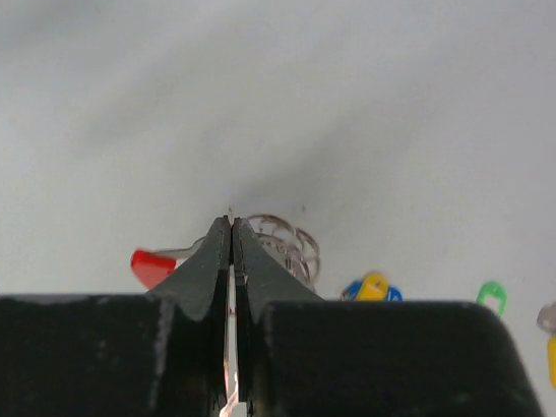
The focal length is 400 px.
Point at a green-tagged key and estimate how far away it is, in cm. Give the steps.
Position in the image: (491, 296)
Opposite edges: (481, 289), (505, 303)
Size in pixels = √((505 - 481)² + (303 - 289)²) = 28 px
True size ≈ 2.5 cm
Distance from the camera = focal length · true size / size in pixels = 400 · 2.5 / 28 = 35.7 cm
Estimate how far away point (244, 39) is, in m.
0.363
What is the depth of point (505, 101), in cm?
37.1
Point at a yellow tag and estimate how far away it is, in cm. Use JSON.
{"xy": [374, 288], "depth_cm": 33.8}
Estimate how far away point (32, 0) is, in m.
0.354
